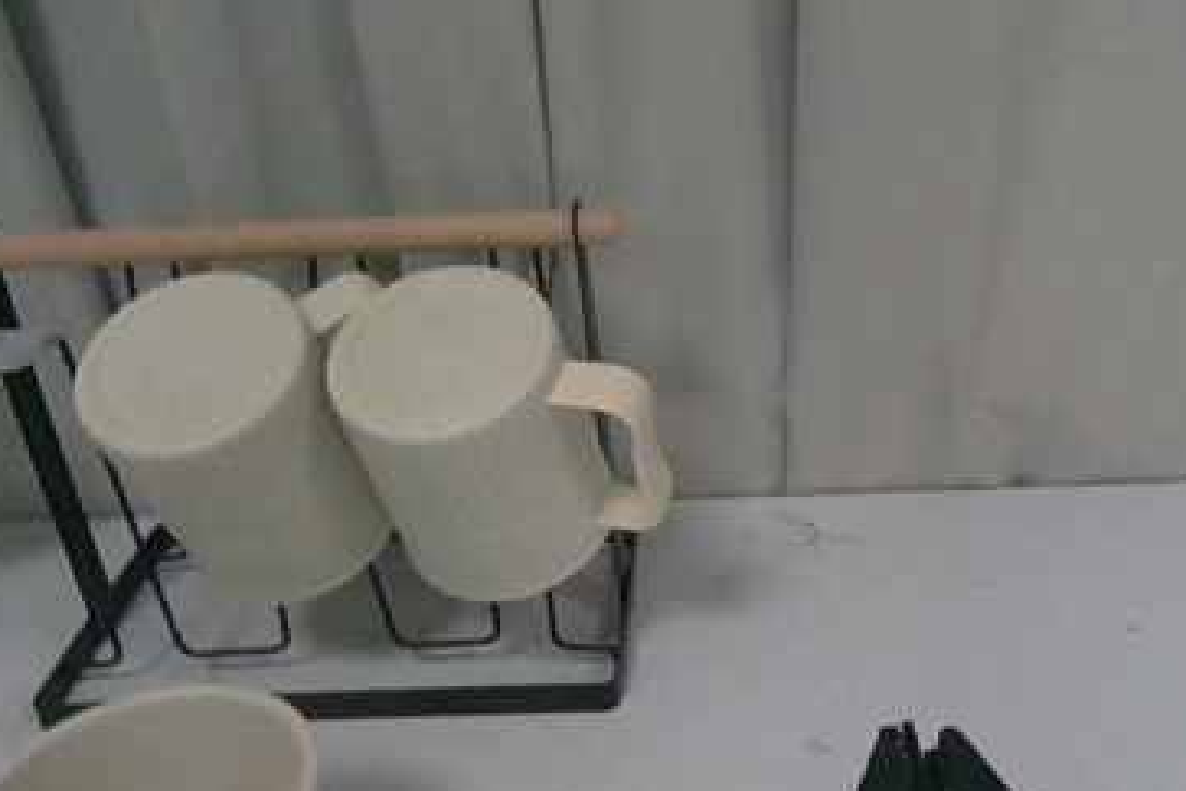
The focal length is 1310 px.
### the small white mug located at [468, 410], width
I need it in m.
approximately 0.085 metres

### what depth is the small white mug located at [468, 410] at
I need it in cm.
approximately 40.6 centimetres

